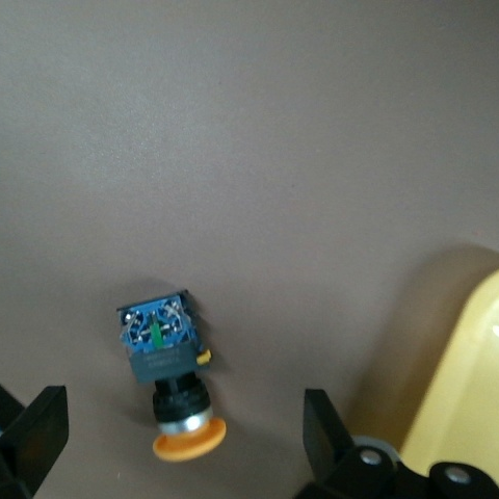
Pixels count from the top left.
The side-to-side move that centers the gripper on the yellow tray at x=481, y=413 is 15.5 cm to the right.
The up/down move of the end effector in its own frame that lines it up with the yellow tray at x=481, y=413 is 3.3 cm down.
